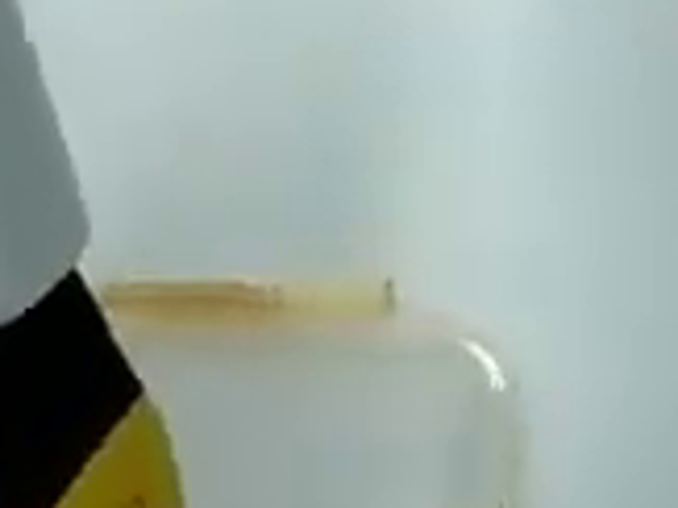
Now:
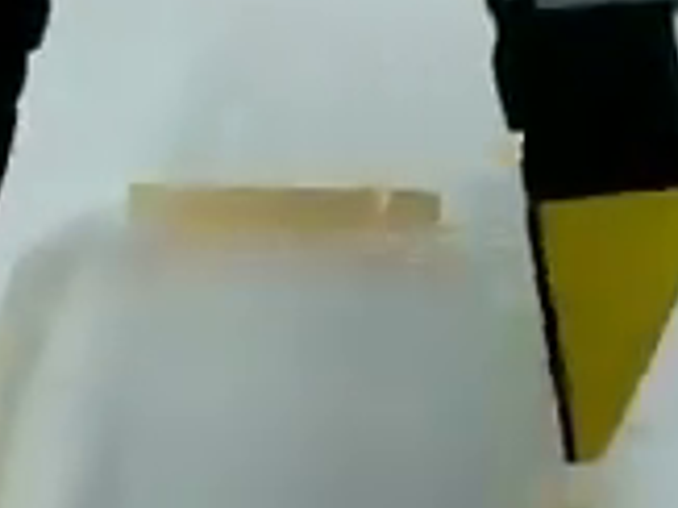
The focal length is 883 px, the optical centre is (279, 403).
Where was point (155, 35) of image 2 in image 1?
[168, 138]
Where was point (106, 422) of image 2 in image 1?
out of view
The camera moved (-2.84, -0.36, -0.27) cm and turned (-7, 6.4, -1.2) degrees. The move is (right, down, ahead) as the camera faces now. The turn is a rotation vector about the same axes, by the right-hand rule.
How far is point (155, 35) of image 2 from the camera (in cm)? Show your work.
Match in image 1: (168, 138)
Lens distortion: too large to triangulate
Depth ≈ 30.0 cm
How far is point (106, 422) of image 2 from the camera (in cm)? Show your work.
Match in image 1: out of view, so can't triangulate
Depth ≈ 23.4 cm
